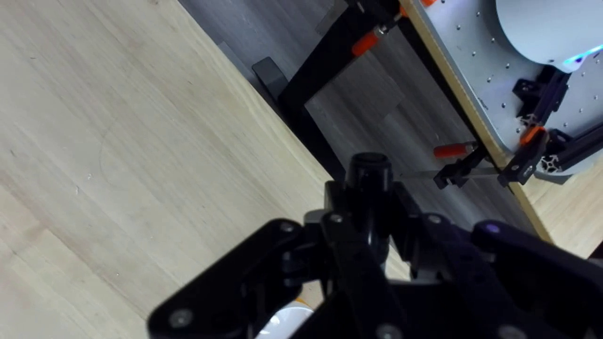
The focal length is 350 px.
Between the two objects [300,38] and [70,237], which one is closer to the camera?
[70,237]

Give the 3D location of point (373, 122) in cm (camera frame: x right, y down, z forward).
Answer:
(28.1, -19.4, 139.7)

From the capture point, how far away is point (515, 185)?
0.49 m

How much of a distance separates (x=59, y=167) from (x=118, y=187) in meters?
0.05

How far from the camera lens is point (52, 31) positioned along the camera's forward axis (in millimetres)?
325

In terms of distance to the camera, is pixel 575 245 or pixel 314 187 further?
pixel 575 245

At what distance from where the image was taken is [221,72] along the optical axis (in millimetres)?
366

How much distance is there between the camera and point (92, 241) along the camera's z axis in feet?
1.05

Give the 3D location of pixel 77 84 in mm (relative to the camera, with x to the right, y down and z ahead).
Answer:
(-215, -81, 327)

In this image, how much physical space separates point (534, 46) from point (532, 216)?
0.772ft

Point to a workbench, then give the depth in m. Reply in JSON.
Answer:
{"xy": [471, 103], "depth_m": 0.460}

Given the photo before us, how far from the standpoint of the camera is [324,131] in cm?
133.1

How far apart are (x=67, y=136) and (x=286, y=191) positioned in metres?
0.22

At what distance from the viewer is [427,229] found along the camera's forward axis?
0.12m

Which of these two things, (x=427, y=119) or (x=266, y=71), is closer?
(x=266, y=71)

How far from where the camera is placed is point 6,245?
0.994 ft

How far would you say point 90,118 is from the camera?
0.33 metres

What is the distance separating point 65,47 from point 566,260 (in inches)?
15.89
